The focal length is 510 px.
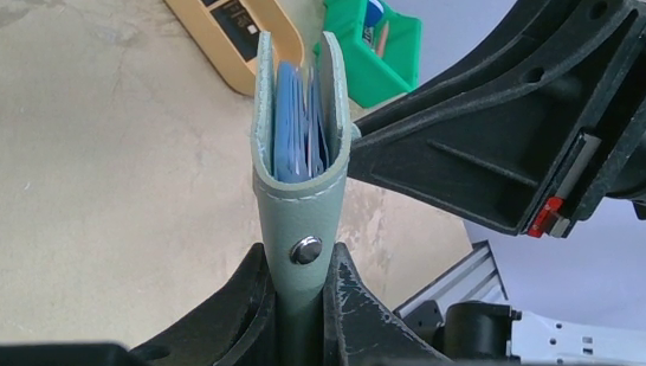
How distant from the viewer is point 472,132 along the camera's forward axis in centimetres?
20.6

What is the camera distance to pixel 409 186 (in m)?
0.209

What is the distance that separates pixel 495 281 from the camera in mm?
815

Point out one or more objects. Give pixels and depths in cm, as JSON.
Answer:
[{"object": "raised card holder", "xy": [296, 193], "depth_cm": 9.0}]

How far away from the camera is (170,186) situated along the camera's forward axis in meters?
0.452

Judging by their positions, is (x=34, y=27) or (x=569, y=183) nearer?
(x=569, y=183)

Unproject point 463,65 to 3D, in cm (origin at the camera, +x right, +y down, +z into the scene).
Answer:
(6.0, -5.0, 21.5)

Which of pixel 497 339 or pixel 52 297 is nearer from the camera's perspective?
pixel 52 297

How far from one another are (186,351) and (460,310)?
48.3 cm

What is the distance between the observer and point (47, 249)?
36.8 centimetres

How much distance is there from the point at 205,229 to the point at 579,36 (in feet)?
1.175

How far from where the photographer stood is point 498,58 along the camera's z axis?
0.210 metres

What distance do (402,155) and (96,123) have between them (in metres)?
0.307

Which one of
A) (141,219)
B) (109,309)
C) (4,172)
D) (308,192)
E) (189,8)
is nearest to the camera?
(308,192)

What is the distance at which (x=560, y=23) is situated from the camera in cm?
20.6

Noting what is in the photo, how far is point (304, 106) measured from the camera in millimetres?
115

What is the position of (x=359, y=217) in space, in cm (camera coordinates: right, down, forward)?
(4.5, 4.2, 62.3)

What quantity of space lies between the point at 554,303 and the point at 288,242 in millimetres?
791
